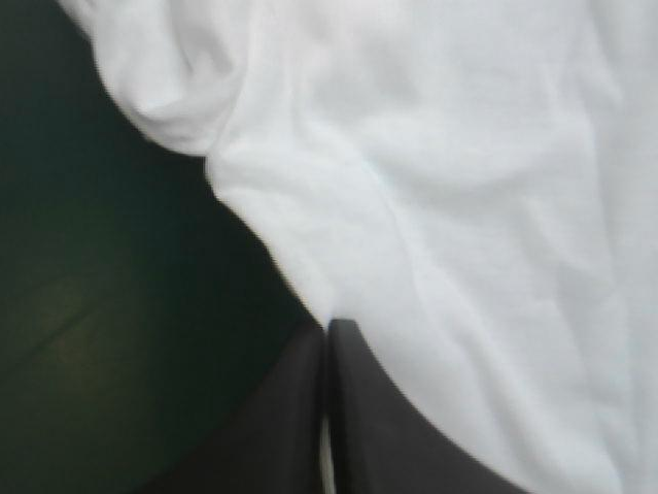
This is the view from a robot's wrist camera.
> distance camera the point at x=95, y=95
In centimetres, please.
14.8
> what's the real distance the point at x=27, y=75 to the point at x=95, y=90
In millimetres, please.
19
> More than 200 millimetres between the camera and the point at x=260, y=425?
no
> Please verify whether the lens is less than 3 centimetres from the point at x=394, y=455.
no
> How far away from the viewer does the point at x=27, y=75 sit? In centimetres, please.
14.5
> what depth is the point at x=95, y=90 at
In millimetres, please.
148
